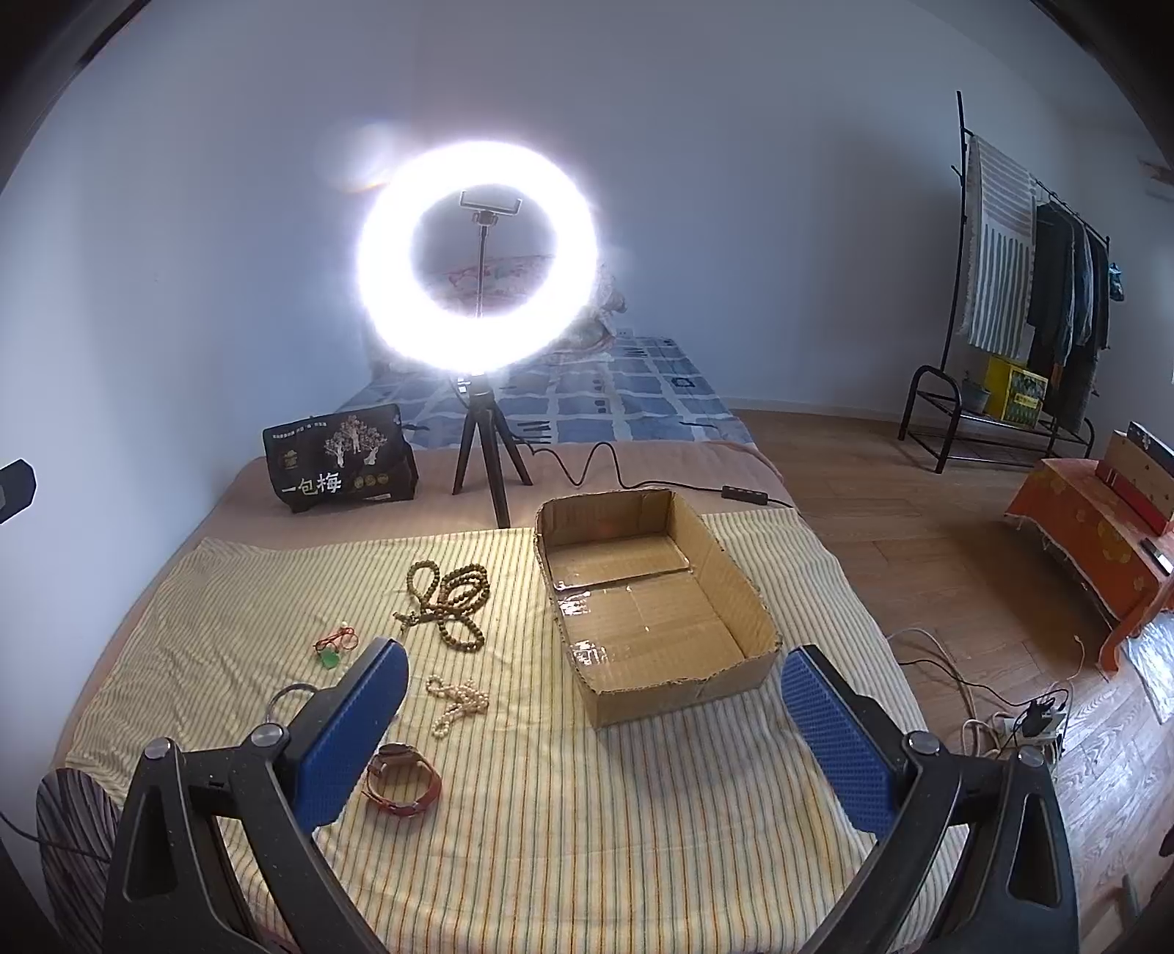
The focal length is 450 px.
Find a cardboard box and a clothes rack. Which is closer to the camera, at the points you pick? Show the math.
Cardboard box: at (662, 624), depth ≈ 43.2 cm
Clothes rack: at (955, 412), depth ≈ 129.9 cm
Depths: 43.2 < 129.9
Answer: cardboard box
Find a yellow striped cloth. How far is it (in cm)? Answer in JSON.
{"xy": [695, 829], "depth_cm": 26.1}
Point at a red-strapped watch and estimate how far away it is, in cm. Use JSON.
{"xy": [393, 756], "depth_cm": 29.1}
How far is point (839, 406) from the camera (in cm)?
186.7
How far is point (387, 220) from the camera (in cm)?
38.0
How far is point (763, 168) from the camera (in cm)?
131.0
